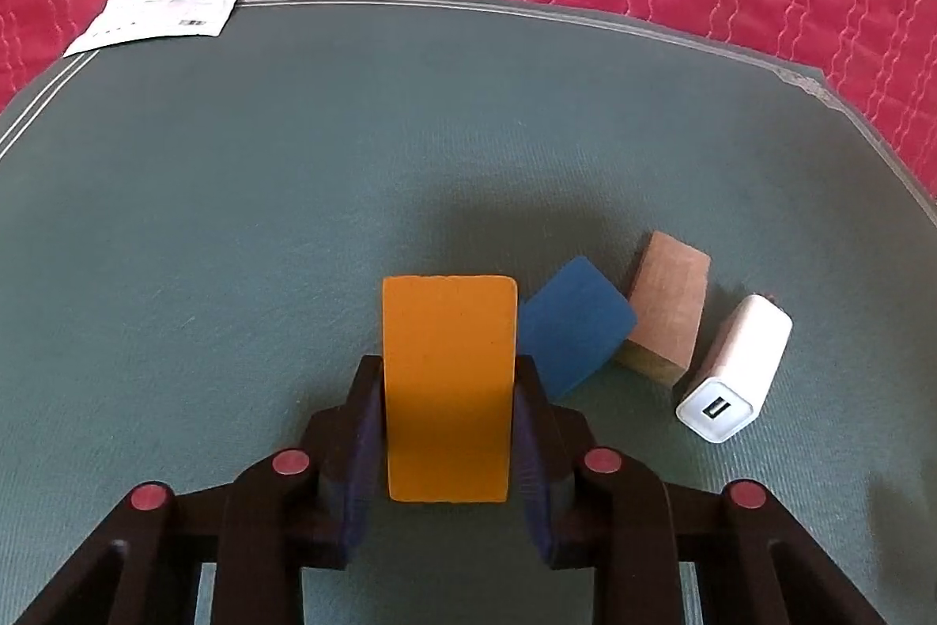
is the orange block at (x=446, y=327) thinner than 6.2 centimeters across yes
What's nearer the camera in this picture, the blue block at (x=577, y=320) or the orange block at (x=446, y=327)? orange block
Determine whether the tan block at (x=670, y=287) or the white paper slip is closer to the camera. tan block
